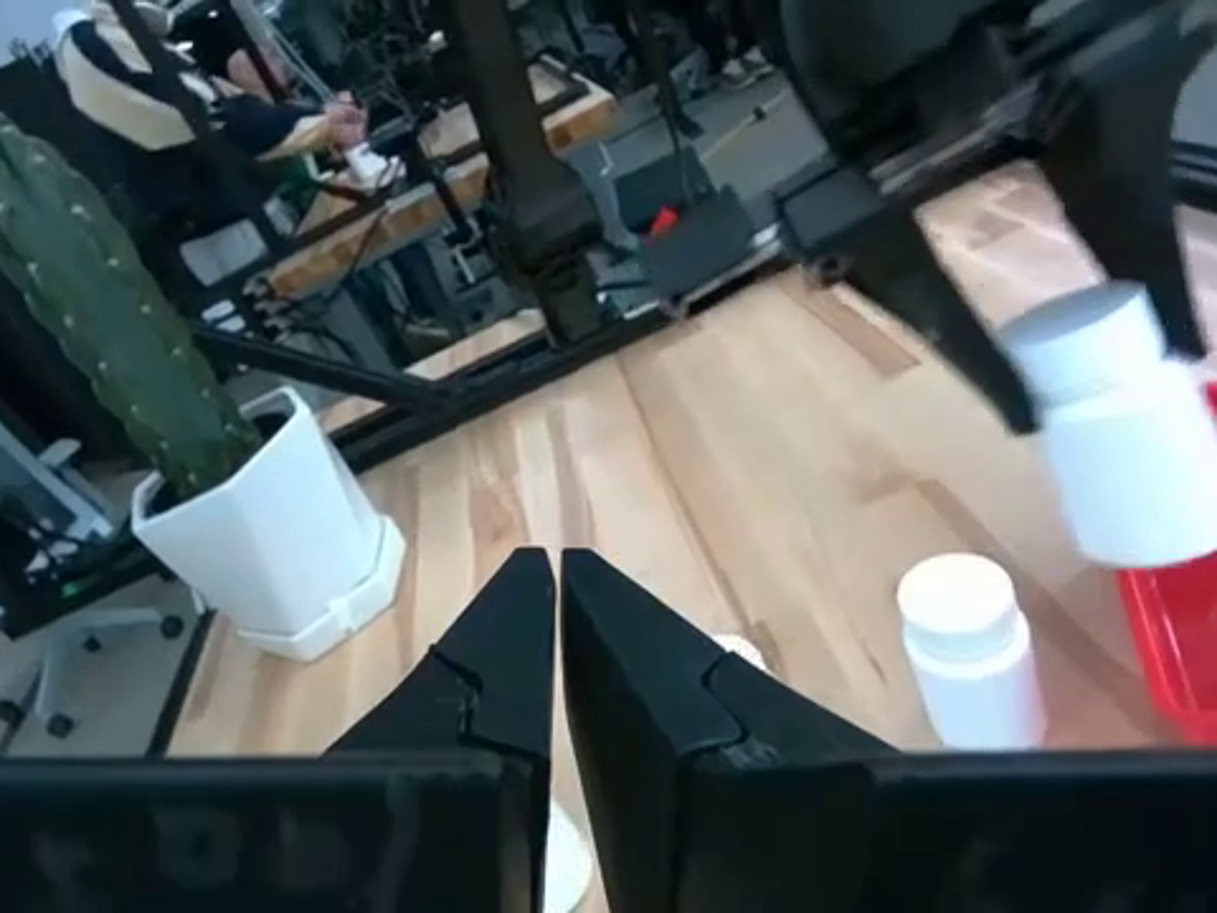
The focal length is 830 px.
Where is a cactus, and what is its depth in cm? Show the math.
Location: (59, 242)
Endpoints: (47, 327), (141, 263)
Size in the image = √((141 - 47)² + (327 - 263)²) = 114 px
True size ≈ 6.3 cm
Depth = focal length × true size / size in the image = 830 × 6.3 / 114 = 45.9 cm
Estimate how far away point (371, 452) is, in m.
0.747
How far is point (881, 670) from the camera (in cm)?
34.9
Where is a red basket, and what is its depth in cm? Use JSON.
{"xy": [1215, 607], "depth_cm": 30.4}
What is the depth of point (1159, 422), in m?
0.204
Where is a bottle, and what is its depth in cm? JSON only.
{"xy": [967, 632], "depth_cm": 26.7}
